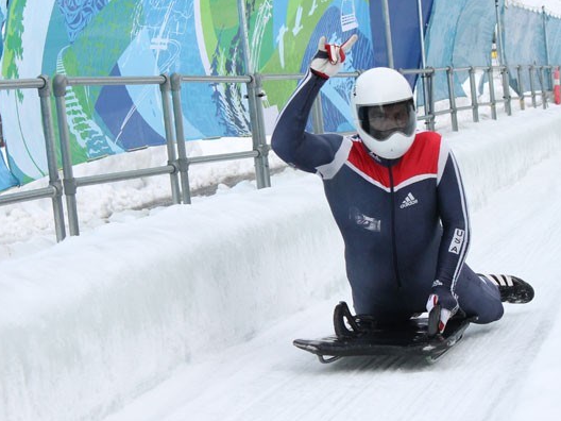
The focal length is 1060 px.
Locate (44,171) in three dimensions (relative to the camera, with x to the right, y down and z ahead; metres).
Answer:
(-1.27, -0.21, 5.68)

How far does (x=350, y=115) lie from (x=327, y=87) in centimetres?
60

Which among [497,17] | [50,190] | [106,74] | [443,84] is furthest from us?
[497,17]

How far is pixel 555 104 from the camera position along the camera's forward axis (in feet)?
75.9

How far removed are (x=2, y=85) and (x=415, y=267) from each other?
216cm

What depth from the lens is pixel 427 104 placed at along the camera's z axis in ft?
41.2

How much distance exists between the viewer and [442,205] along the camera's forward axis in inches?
187

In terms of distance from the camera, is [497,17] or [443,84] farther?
[497,17]

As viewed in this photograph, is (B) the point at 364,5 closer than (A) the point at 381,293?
No

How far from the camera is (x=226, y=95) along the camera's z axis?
303 inches

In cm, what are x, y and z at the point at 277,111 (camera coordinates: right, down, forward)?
(-2, -80, 848)

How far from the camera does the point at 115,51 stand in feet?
21.8

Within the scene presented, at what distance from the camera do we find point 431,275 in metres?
4.86

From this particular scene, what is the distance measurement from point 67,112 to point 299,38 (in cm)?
360

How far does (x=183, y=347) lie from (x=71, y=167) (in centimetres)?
124

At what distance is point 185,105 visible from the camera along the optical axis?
7214 mm

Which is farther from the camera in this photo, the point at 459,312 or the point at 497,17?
the point at 497,17

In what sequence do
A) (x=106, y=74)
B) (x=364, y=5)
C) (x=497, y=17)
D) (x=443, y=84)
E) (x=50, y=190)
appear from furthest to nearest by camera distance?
(x=497, y=17) > (x=443, y=84) > (x=364, y=5) > (x=106, y=74) > (x=50, y=190)

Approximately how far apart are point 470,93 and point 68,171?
1078cm

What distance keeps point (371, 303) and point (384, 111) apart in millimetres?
923

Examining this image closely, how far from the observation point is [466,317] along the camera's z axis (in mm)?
4947

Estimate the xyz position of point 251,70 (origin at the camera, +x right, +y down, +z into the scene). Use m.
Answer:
(-0.22, -1.06, 8.04)

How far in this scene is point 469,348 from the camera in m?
4.78
